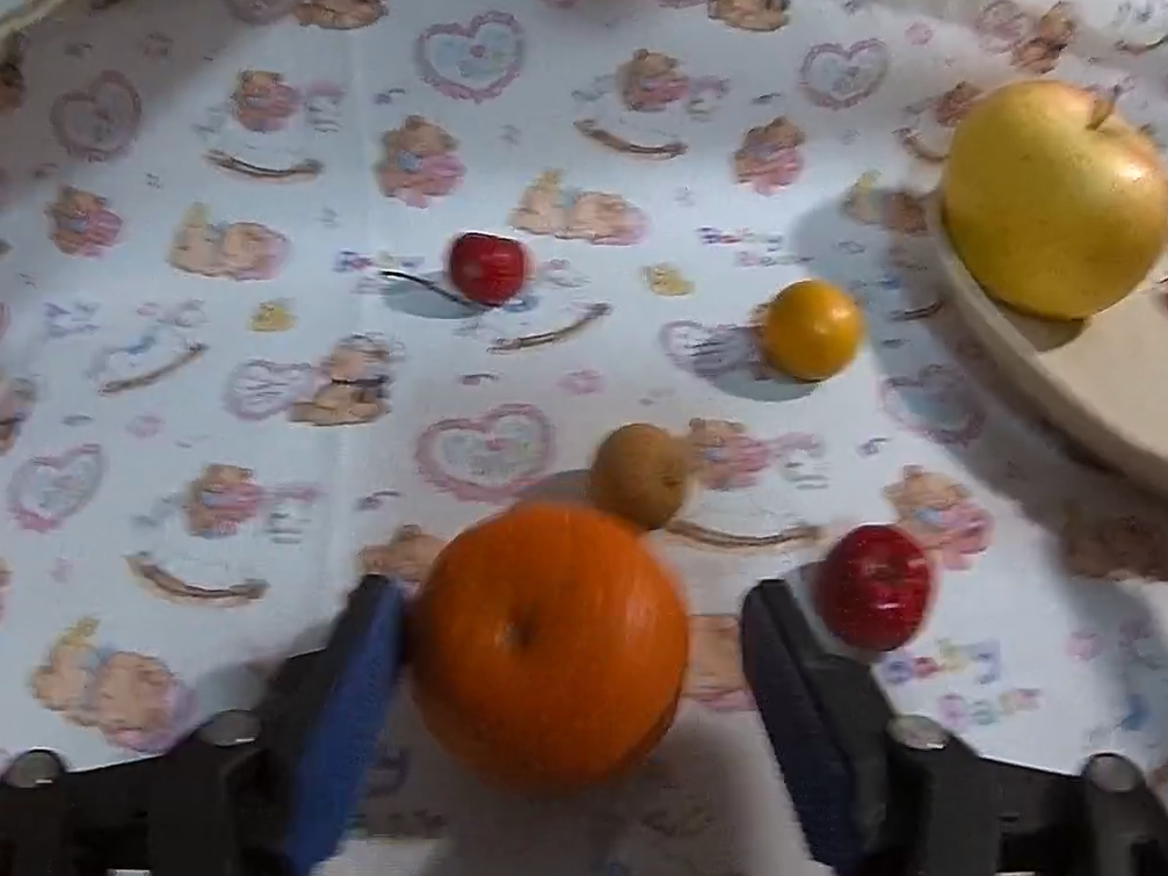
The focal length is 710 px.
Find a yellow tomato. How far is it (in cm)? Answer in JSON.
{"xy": [812, 330], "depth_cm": 18.5}
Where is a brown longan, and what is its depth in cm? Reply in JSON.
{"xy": [641, 477], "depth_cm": 15.3}
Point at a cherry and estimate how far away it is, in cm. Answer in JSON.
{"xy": [487, 268], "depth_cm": 21.0}
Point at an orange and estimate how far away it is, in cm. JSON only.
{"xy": [551, 645], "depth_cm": 10.3}
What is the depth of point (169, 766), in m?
0.065
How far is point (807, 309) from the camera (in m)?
0.187
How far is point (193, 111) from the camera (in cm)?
20.2
